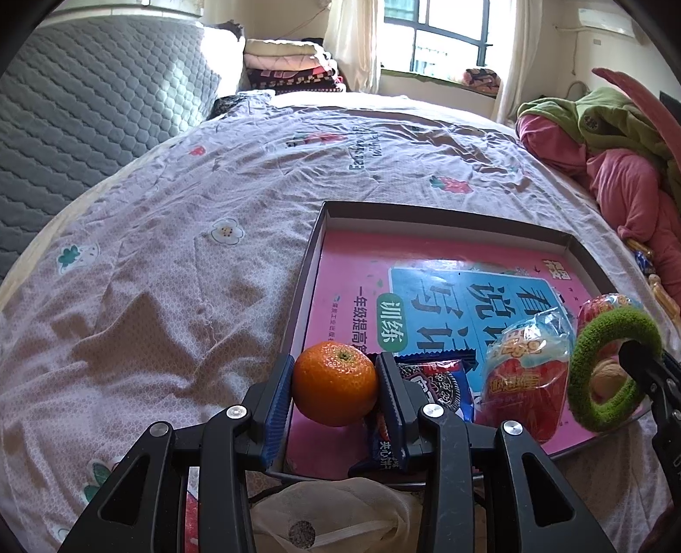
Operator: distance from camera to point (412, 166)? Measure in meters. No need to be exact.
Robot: 0.39 meters
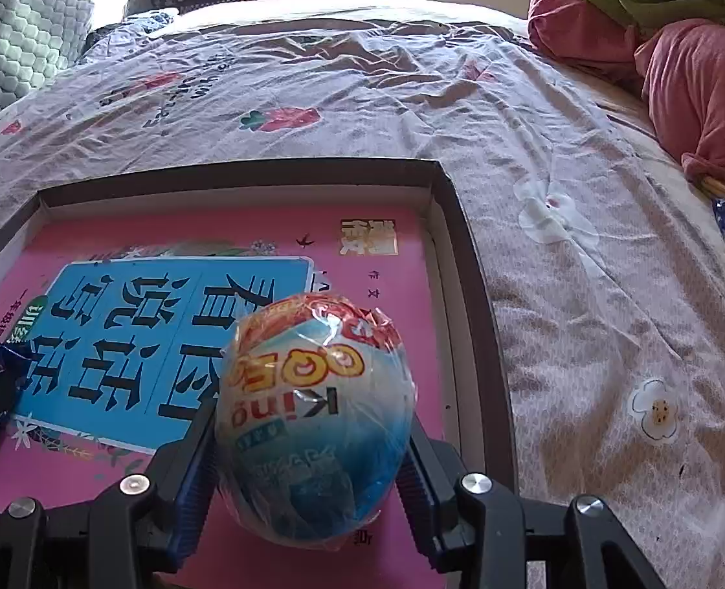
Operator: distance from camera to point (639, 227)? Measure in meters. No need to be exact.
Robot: 0.24 meters
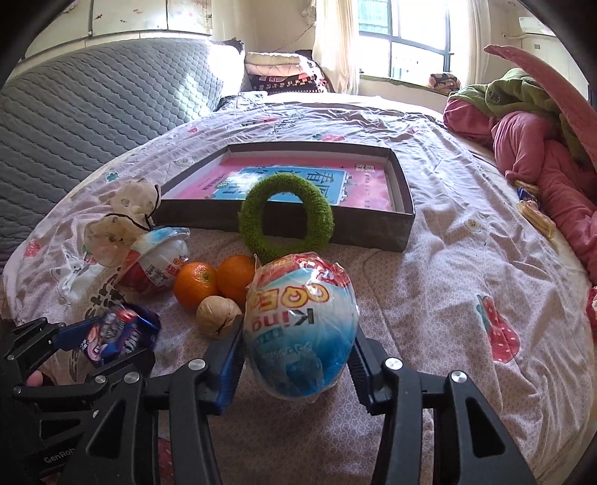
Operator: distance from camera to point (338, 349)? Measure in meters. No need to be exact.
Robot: 0.08 meters
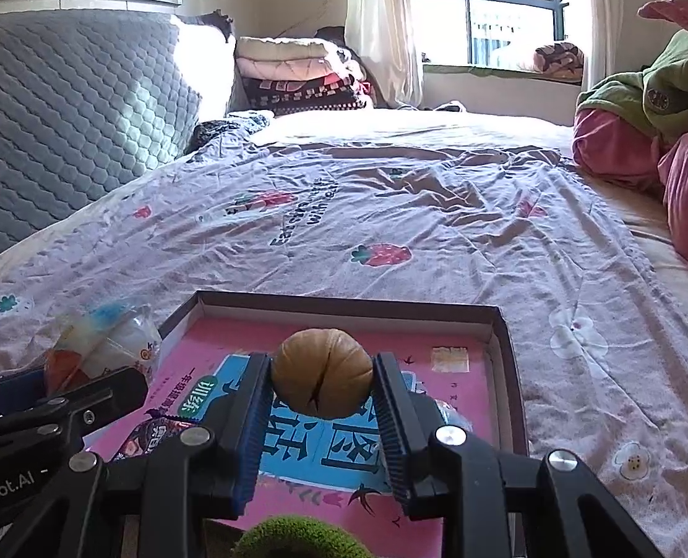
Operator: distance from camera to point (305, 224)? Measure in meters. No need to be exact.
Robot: 0.56 meters
